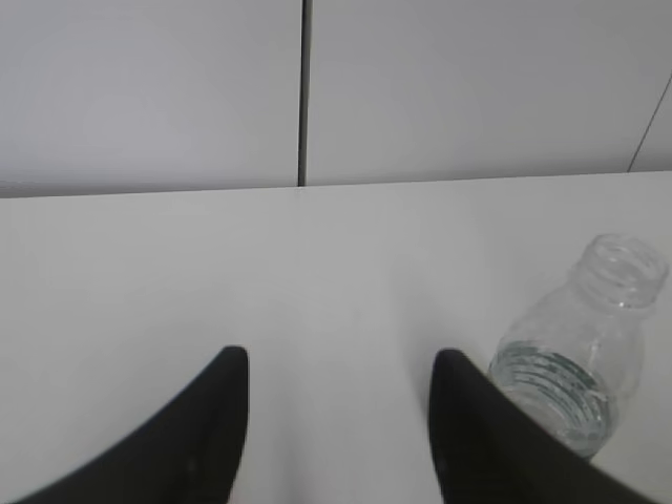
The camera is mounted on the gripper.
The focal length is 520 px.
tool tip to the bottle located at (572, 352), distance please
I need it in cm. Leave out the unit. -> 13.5
